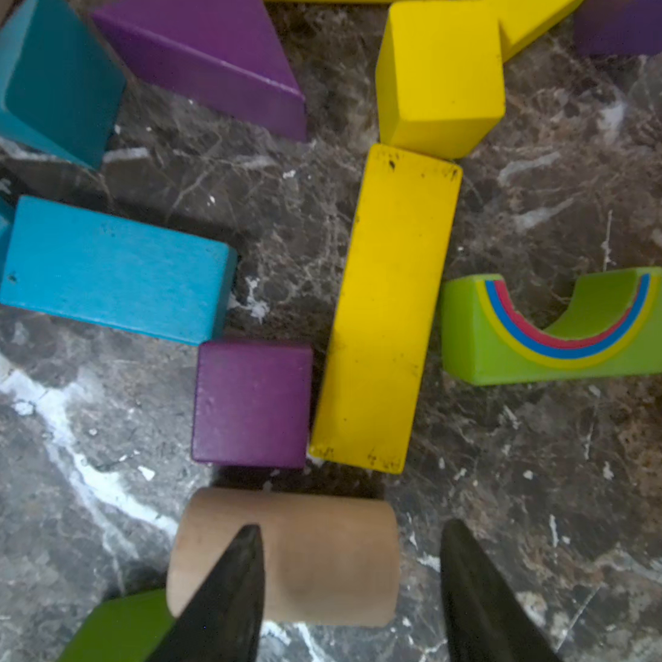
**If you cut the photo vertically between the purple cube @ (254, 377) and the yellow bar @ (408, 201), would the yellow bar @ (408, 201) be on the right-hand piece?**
yes

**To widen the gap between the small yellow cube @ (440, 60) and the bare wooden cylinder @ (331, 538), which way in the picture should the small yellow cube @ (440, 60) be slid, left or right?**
right

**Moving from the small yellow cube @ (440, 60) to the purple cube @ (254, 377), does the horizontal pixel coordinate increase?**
no

